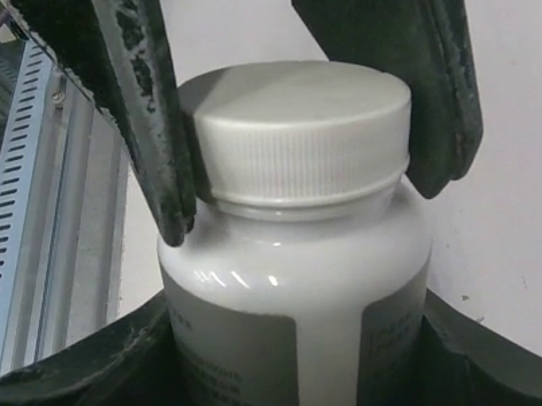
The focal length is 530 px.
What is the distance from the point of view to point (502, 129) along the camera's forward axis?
1.165 ft

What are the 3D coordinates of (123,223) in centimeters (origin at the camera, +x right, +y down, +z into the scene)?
(-11.1, 1.6, 40.3)

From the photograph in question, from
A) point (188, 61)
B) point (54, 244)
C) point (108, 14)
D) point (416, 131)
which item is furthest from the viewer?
point (188, 61)

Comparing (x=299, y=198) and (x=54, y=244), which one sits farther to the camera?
(x=54, y=244)

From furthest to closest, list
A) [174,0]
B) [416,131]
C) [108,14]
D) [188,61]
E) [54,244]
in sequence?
[174,0]
[188,61]
[54,244]
[416,131]
[108,14]

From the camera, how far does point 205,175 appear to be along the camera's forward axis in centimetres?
8.0

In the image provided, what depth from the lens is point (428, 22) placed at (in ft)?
0.26

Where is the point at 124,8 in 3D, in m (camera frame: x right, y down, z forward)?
(-0.019, -0.025, 0.069)

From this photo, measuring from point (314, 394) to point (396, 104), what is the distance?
5.2 centimetres

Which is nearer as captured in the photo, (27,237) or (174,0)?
(27,237)

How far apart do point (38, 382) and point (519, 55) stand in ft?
1.30

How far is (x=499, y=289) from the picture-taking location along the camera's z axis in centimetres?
30.6

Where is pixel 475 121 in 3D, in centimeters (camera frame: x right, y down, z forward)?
(3.3, -1.3, 8.3)

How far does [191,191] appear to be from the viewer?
0.07 m

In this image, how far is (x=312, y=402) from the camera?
0.09 metres

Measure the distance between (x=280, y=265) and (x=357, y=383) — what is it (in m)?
0.03

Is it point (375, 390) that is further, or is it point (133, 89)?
point (375, 390)

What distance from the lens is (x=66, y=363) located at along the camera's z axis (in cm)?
8.9

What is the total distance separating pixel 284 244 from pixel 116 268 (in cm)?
32.6

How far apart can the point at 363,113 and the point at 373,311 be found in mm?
33

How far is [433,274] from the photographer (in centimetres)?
32.2

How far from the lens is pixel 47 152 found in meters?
0.46

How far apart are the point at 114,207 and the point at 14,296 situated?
0.10m
